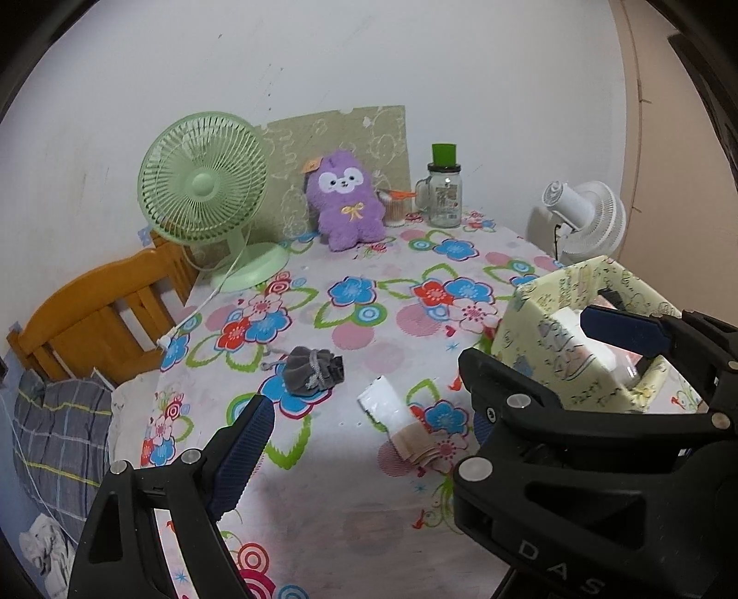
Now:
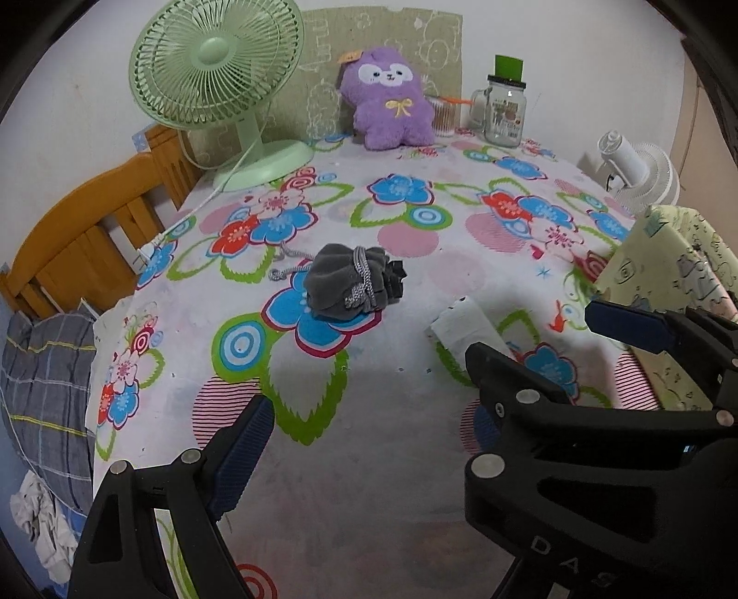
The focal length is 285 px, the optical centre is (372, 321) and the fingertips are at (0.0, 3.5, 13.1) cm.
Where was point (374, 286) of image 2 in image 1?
[323, 375]
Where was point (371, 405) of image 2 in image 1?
[324, 445]
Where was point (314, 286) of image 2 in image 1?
[288, 377]
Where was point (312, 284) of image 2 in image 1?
[287, 376]
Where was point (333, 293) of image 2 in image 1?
[299, 380]
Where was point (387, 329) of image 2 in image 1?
[335, 399]
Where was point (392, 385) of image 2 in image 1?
[337, 433]
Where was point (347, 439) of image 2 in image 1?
[310, 465]
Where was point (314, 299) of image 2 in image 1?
[288, 384]
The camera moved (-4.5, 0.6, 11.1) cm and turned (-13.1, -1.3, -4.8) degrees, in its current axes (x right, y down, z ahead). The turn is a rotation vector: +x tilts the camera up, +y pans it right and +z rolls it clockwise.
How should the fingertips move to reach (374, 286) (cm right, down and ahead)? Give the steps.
Same point in image 1: (323, 375)
Lens distortion: small
Corrected for the turn = (323, 375) rotated by (13.1, 1.3, 4.8) degrees = (329, 305)
Disparity in x = 329 - 374 = -45 px
Pixels from centre = 329 - 372 = -43 px
Depth = (focal length * move right - pixels from centre * move ahead) / disparity = (285 * (-4.5) - (-43) * 11.1) / (-45) = (-1282.5 - (-477.3)) / (-45) = -805.2 / (-45) = 17.9 cm
Right of the camera = (x - centre x) * depth / focal length = (374 - 372) * 17.9 / 285 = 0.1 cm
Down from the camera = (y - centre y) * depth / focal length = (286 - 321) * 17.9 / 285 = -2.2 cm
From the fingertips = (right, down, depth) - fingertips = (0.1, -2.2, 17.9) - (0.0, 3.5, 13.1) = (0.1, -5.7, 4.8) cm
If I closed now, would that point be between the fingertips? no
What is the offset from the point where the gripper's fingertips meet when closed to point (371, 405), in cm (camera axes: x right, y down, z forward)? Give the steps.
Same point in image 1: (324, 445)
Lens distortion: too large to triangulate
Depth ~ 15.4 cm
Right of the camera = (x - centre x) * depth / focal length = (371 - 372) * 15.4 / 285 = -0.1 cm
Down from the camera = (y - centre y) * depth / focal length = (405 - 321) * 15.4 / 285 = 4.5 cm
From the fingertips = (right, down, depth) - fingertips = (-0.1, 4.5, 15.4) - (0.0, 3.5, 13.1) = (-0.1, 1.0, 2.3) cm
If I closed now, would that point be between the fingertips? no
